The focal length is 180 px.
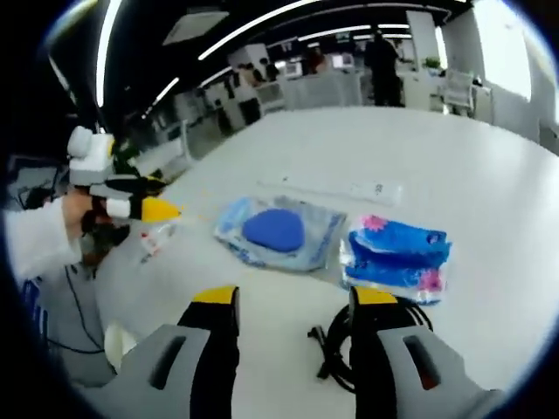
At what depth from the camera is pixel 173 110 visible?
10.835ft

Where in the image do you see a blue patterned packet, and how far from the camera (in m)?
(397, 249), 0.179 m

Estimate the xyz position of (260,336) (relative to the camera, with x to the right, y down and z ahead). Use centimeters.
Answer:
(-3.4, 15.6, 17.3)

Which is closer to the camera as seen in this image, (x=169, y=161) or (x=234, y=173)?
(x=234, y=173)

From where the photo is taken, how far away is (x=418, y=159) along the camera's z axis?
0.328 m

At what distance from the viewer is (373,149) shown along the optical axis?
0.400m

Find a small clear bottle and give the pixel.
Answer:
(157,240)

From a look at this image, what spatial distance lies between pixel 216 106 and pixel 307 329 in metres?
4.423

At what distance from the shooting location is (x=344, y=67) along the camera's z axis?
2.423m

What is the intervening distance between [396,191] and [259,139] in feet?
1.761

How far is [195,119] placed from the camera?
3619 mm

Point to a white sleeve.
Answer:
(39,240)

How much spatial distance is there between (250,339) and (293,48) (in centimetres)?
365.1

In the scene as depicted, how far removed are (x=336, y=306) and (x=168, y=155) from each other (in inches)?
83.80

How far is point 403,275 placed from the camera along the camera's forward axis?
17.3 cm

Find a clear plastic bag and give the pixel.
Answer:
[278, 231]

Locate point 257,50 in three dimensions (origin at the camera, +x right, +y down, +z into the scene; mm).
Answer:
(-632, -2938, 2601)

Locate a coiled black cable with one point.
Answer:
[336,345]

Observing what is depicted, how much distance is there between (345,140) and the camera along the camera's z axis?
47.1 centimetres

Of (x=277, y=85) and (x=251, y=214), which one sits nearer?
(x=251, y=214)

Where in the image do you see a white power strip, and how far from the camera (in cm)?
(336,186), 33.7 cm

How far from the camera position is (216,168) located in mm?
584

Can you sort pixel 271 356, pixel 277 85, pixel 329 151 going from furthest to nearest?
1. pixel 277 85
2. pixel 329 151
3. pixel 271 356
